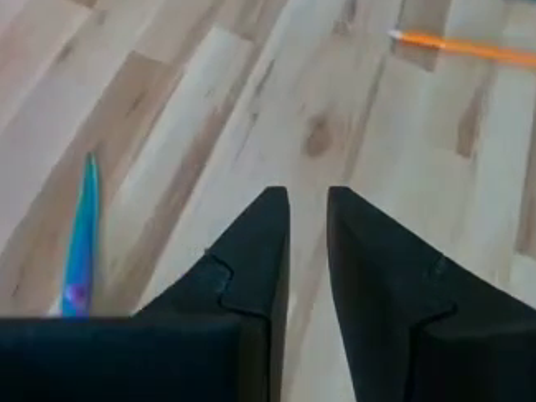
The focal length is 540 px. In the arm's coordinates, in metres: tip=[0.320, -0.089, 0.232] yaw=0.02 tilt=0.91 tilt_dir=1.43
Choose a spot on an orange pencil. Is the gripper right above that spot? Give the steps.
Orange pencil: pixel (419, 38)
Going straight down, the gripper lands at: (204, 362)
Gap right in the image ≈ 0.164 m
Gap up in the image ≈ 0.252 m
Image right, in the arm's axes = (cos(yaw), sin(yaw)) = (cos(0.02), sin(0.02)) = (1.000, 0.020)
Image up, in the arm's axes = (-sin(yaw), cos(yaw)) = (-0.020, 1.000)
Move = gap right * image right + gap up * image up = 0.164 * (1.000, 0.020) + 0.252 * (-0.020, 1.000) = (0.159, 0.255) m
Target = tip + move = (0.320, -0.089) + (0.159, 0.255) = (0.479, 0.166) m
Length of the move = sqrt(0.159^2 + 0.255^2) = 0.301 m
Lined up (within 0.02 m)? 0.301 >= 0.02, so no
